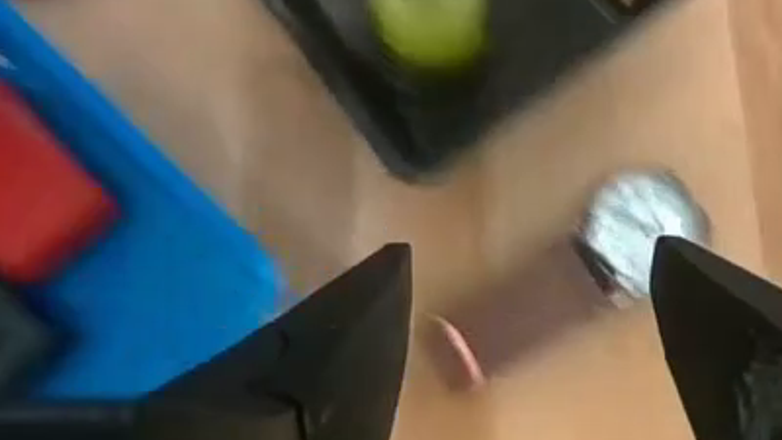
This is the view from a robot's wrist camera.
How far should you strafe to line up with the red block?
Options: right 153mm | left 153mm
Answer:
left 153mm
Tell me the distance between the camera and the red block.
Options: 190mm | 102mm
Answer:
190mm
